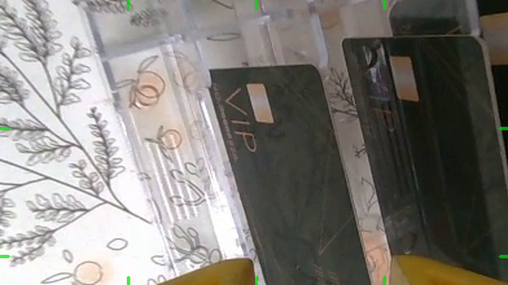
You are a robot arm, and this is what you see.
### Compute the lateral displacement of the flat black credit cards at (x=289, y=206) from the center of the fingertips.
left by 0.9 cm

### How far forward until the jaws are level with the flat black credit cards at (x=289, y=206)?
4.4 cm

